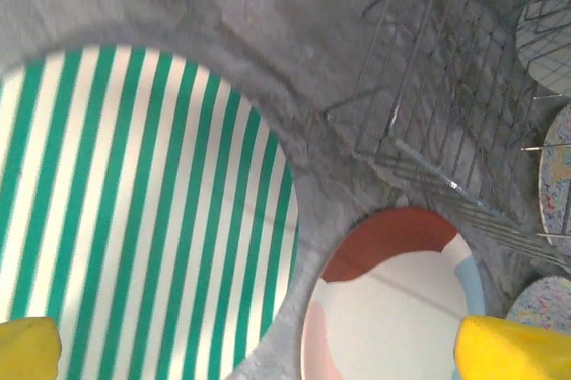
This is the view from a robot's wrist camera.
To make the centring error on the striped plate at (110, 196) worse, should the camera be rotated right or left?

Right.

A person stands in front of the camera, facing it. Which of their hands, left or right, is nearer to the striped plate at (110, 196)?

Right.

